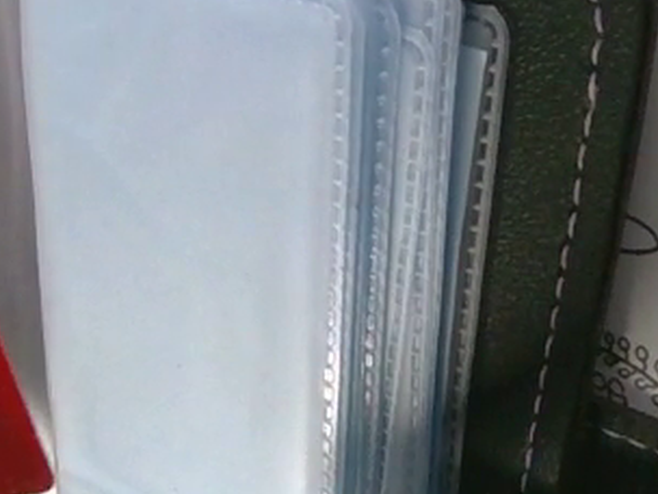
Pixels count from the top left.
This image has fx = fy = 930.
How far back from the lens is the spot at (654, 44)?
0.075 m
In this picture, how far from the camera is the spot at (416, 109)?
0.080 m
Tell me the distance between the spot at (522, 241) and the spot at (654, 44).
0.020 m
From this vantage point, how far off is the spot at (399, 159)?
0.082 m
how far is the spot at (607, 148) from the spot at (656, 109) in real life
0.006 m
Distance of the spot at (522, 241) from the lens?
0.081 m
